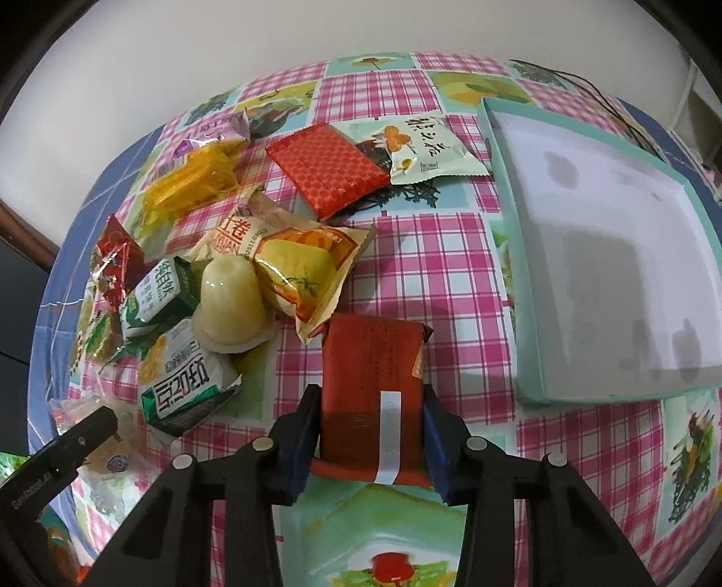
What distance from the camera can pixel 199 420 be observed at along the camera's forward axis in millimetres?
128

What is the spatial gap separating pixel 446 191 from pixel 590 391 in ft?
0.494

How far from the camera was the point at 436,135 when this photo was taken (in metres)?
0.160

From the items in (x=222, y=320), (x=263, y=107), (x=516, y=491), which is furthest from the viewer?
(x=263, y=107)

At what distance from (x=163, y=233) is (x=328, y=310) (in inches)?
7.77

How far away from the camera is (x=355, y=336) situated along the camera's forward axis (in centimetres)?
10.9

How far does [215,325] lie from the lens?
123 mm

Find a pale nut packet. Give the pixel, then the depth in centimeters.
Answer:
(428, 149), 15.7 centimeters

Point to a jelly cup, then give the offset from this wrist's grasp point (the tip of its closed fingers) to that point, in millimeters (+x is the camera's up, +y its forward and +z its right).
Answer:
[230, 303], offset (44, -9, -65)

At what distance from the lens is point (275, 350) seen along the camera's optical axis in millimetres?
143

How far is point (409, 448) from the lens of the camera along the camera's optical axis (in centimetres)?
9.8

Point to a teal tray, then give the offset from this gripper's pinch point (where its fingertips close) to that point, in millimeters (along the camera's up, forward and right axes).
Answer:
(602, 271), offset (67, 0, 151)

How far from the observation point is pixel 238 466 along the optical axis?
2.57 inches

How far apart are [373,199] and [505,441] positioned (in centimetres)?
16.1

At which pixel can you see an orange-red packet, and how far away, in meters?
[329, 167], 0.172 meters

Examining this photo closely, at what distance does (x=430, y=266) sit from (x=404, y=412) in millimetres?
82

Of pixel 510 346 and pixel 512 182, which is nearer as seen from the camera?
pixel 510 346

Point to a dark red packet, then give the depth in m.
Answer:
[374,375], 0.106 m

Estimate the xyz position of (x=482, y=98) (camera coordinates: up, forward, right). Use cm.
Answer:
(17.6, 15.6, 9.4)

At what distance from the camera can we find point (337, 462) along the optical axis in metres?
0.095

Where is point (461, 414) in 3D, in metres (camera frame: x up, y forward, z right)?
(-0.046, 0.121, 0.045)
